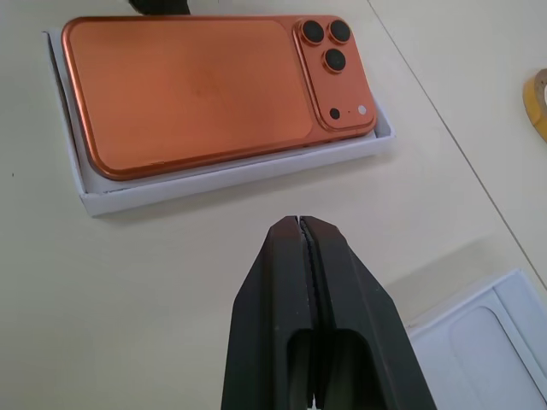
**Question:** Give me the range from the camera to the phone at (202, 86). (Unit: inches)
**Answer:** Its depth is about 6.6 in.

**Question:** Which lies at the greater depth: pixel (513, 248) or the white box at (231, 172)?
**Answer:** It's pixel (513, 248).

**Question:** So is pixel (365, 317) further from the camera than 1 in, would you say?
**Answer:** Yes

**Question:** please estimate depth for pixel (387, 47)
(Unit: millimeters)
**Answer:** Its depth is about 282 mm.

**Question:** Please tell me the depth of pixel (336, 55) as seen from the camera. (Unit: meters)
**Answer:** Pixel (336, 55) sits about 0.203 m away.

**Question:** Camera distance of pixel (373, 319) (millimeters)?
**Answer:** It's roughly 61 mm from the lens.

